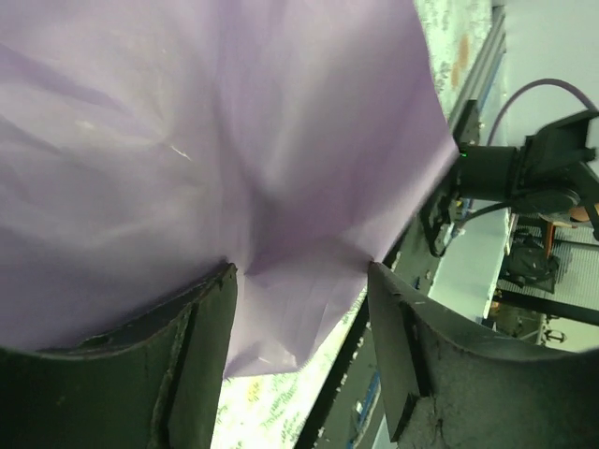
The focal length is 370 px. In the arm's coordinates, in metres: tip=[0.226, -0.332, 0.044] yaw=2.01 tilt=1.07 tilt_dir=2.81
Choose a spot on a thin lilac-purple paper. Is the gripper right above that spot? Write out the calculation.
Thin lilac-purple paper: pixel (182, 136)
Spot straight below the gripper: (237, 258)
Error right in the image: about -0.026 m
Error up in the image: about 0.055 m
Image right, in the arm's axes = (cos(yaw), sin(yaw)) = (cos(2.01), sin(2.01)) = (-0.425, 0.905)
Image up, in the arm's axes = (-sin(yaw), cos(yaw)) = (-0.905, -0.425)
Move = error right * image right + error up * image up = -0.026 * (-0.425, 0.905) + 0.055 * (-0.905, -0.425) = (-0.039, -0.047) m
New position = tip + move = (0.226, -0.332) + (-0.039, -0.047) = (0.187, -0.379) m
Distance to move = sqrt((-0.039)^2 + (-0.047)^2) = 0.061 m
Lined up (within 0.02 m)? 0.061 >= 0.02, so no
